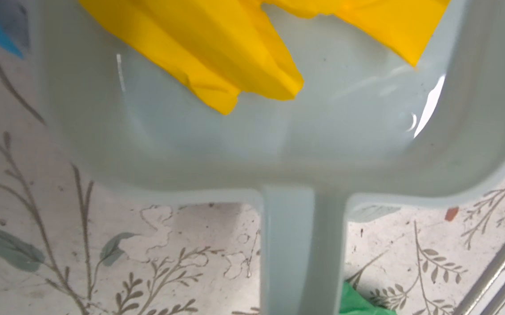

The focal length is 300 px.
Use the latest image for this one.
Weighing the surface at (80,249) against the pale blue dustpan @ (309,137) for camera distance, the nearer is the pale blue dustpan @ (309,137).
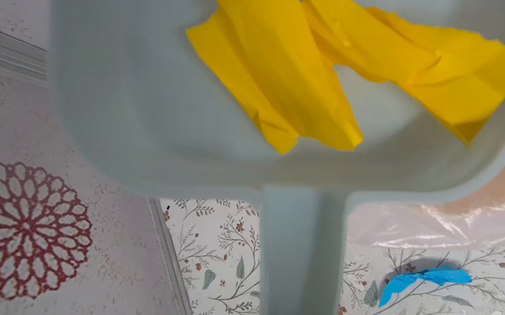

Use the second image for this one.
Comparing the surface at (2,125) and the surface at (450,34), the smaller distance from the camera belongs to the surface at (450,34).
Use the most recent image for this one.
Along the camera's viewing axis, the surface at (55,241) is 45.2 centimeters out.
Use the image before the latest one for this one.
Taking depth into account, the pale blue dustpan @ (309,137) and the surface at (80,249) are 10.7 centimeters apart.
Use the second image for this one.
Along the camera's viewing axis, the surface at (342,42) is 9.9 centimeters out.
